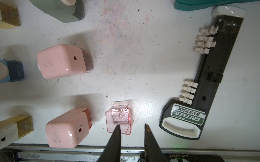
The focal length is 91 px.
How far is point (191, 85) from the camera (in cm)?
20.1
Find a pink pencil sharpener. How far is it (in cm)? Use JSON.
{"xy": [67, 130], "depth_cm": 18.0}
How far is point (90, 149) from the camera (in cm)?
26.3
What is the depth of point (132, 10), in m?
0.220
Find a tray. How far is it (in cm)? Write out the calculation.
Pixel: (119, 120)
Edge pixels: (106, 120), (132, 119)
Size in the image = √((132 − 106)² + (120 − 119)²) = 26 px
True size ≈ 7.0 cm
Distance = focal length × true size ÷ size in the image = 91 × 7.0 ÷ 26 = 24.5 cm
